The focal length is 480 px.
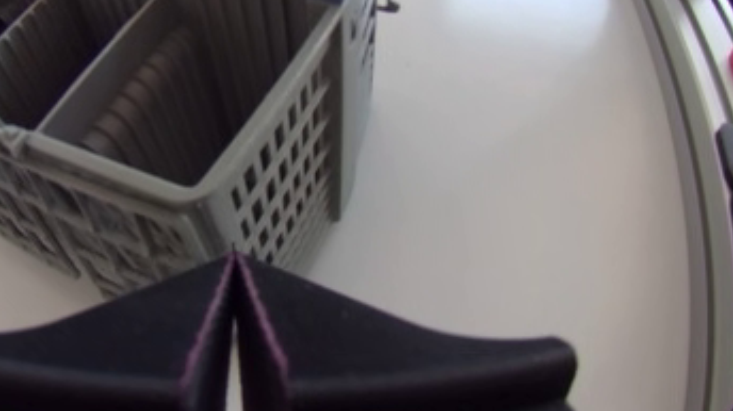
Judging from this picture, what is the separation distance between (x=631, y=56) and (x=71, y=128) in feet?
1.101

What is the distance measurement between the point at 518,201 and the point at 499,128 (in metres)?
0.045

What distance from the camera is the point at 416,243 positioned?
0.712 feet

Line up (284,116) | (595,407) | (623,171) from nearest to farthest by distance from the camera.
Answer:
(284,116) → (595,407) → (623,171)

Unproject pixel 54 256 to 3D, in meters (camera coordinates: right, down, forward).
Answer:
(-0.130, 0.026, 0.173)

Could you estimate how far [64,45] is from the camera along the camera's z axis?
18.2 centimetres

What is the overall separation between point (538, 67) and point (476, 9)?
62mm

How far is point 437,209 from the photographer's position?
0.226 m

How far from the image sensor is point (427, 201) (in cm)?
22.8

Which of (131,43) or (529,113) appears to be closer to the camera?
(131,43)

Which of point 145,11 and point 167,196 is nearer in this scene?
point 167,196

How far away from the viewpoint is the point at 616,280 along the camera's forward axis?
8.29 inches

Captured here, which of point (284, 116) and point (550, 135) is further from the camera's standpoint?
point (550, 135)

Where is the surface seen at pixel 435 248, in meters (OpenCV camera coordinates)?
(0.032, 0.019, 0.216)

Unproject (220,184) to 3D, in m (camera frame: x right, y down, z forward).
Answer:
(-0.034, -0.005, 0.108)

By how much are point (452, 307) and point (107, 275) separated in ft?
0.457

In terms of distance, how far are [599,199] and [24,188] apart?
25.6 cm

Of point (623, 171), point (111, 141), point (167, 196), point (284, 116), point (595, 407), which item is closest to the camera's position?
point (167, 196)

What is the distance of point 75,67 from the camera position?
0.190 meters

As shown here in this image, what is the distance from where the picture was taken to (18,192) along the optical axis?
0.130 meters

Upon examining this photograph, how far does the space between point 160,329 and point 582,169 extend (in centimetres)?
23.4

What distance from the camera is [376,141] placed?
245 mm

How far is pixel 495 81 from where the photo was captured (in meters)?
0.270
